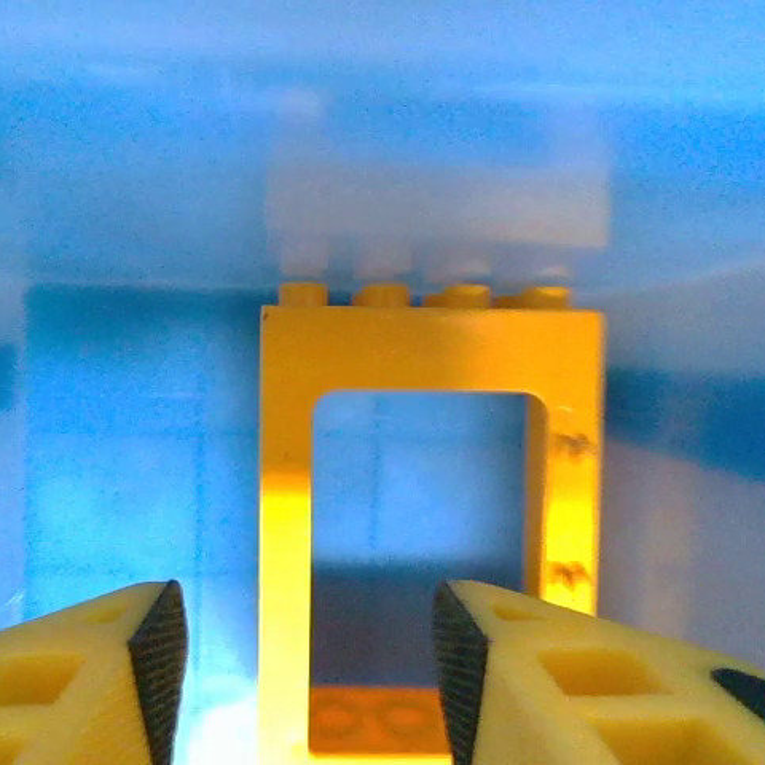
required lateral move for the blue bin at pixel column 101, row 447 - left
the blue bin at pixel column 101, row 447 approach depth from the gripper tips - 5.6 cm
